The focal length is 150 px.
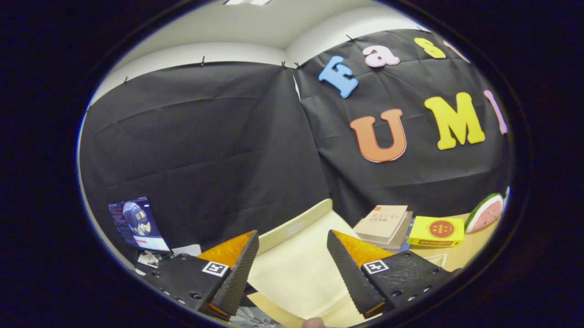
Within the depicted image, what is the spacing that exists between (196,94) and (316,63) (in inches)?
36.49

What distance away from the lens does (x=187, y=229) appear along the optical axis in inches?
24.20

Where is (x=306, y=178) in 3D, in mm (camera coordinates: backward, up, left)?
(-956, -95, -68)

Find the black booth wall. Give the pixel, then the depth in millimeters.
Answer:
(205,150), 669 millimeters

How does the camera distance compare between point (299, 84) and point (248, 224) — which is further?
point (299, 84)

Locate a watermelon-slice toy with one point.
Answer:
[485, 212]

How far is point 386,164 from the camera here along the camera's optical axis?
0.73m

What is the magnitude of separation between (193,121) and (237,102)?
293 millimetres

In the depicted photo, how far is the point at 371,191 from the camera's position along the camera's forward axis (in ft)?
2.66

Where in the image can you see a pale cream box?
(296, 269)

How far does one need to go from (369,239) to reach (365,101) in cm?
85.4

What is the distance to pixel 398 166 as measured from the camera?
0.67m

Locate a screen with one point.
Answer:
[137,224]

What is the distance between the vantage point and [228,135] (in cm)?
73.7

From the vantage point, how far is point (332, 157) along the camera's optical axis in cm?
97.4

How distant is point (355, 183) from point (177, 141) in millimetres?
1087

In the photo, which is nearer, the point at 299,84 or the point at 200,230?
the point at 200,230

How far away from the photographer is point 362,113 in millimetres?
789

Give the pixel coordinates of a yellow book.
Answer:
(435,231)

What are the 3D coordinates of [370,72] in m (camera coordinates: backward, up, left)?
(-0.643, 0.680, -0.465)

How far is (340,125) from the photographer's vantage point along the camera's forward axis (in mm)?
913

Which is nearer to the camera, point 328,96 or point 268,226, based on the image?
point 268,226
